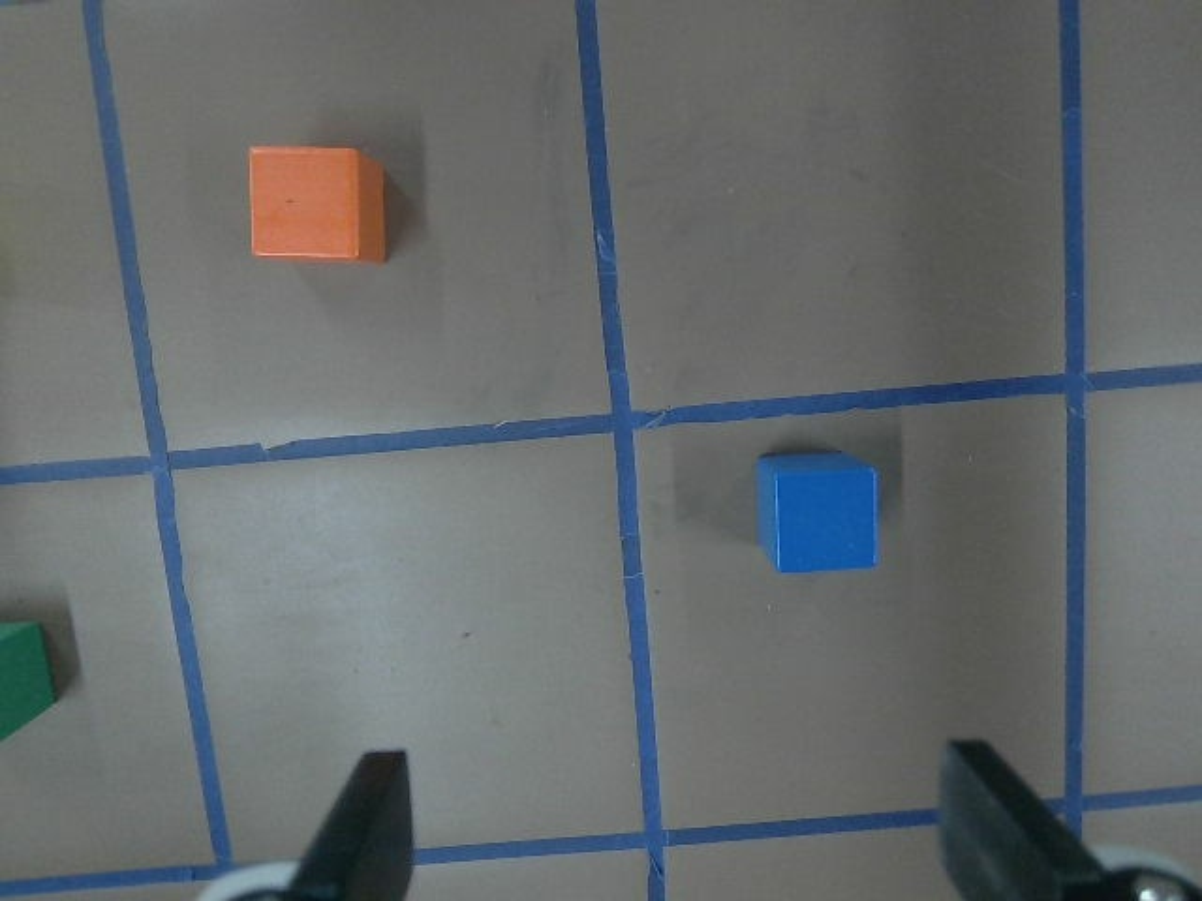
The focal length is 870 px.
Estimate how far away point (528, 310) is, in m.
0.45
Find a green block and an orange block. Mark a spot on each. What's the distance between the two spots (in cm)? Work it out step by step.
Green block: pixel (27, 689), depth: about 46.4 cm
Orange block: pixel (314, 196), depth: about 39.4 cm
Difference across the image: about 30.1 cm
Depth difference = 46.4 - 39.4 = 7.0 cm
Total distance = sqrt(difference across the image^2 + depth difference^2) = sqrt(30.1^2 + 7.0^2) = 30.9 cm
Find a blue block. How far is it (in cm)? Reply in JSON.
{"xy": [816, 496], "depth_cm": 41.4}
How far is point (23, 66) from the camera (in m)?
0.43
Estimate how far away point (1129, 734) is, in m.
0.49
